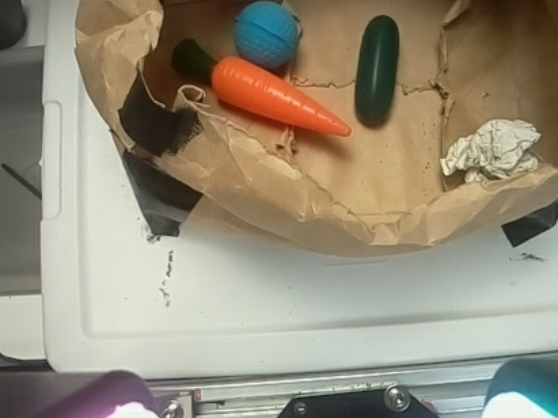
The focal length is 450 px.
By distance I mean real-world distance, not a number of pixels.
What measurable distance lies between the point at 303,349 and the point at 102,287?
13.7 cm

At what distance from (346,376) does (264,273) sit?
0.277 feet

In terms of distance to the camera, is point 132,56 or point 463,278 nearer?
point 132,56

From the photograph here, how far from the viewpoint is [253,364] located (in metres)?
0.279

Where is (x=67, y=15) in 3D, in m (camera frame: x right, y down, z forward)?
(-0.151, -0.138, 0.325)

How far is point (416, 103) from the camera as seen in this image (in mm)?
298

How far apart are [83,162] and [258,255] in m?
0.134

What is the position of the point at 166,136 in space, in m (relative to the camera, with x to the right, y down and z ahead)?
(-0.046, -0.029, 0.186)

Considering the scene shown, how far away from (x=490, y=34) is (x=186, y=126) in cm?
23.0

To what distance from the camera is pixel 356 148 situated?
0.970 feet

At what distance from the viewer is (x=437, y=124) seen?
0.968 ft

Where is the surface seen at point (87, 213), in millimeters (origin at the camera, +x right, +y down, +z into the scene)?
(-127, 3, 300)

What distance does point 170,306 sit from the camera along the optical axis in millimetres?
288

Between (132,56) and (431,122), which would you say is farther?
(431,122)

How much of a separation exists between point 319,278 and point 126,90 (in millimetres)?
162

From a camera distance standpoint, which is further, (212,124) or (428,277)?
(428,277)

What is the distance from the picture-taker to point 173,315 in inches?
11.27

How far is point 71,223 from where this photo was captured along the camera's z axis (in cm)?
30.0

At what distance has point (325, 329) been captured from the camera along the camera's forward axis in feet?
0.922

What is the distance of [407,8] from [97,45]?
210mm

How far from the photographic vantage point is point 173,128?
0.184 metres
